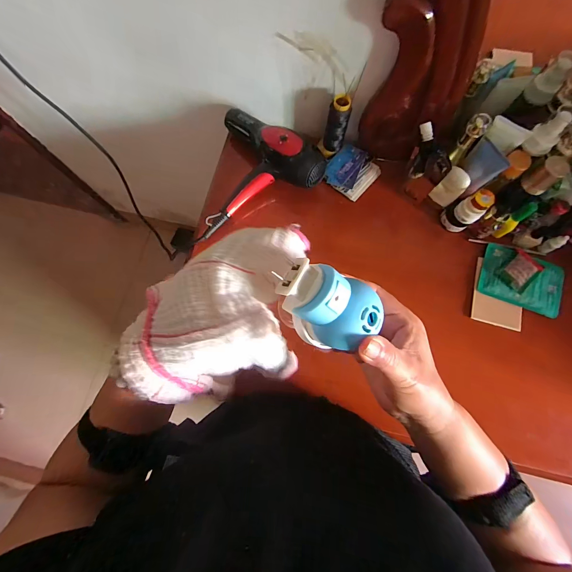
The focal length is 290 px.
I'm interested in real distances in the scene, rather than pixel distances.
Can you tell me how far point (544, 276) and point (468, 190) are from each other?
220 mm

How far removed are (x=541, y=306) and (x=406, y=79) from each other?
46.3cm

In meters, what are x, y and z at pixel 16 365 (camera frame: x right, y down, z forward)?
(-1.347, 0.398, 1.471)

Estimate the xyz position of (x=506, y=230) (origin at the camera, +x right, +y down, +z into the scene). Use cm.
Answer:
(40.8, -10.3, 54.7)

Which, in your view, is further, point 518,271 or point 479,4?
point 518,271

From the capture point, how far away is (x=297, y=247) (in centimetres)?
21.9

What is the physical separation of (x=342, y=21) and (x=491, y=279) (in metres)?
0.49

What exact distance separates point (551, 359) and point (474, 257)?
0.22 metres

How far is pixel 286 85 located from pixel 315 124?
0.10 meters

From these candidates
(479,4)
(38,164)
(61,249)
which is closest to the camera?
(479,4)

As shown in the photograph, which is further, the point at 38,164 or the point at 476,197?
the point at 38,164

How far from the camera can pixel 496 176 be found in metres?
0.49

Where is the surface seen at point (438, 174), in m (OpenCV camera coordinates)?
(0.259, -0.188, 0.498)

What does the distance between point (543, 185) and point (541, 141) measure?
0.07m

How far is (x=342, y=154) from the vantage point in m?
0.60

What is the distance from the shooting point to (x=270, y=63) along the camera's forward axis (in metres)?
0.51

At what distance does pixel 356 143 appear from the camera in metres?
0.60

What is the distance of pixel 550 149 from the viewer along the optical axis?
0.46 meters

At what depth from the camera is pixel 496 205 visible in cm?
51.8

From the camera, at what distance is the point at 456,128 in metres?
0.56

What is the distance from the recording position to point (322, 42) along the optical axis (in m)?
0.45

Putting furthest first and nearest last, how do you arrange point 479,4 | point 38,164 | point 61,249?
1. point 61,249
2. point 38,164
3. point 479,4

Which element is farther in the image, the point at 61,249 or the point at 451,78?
the point at 61,249
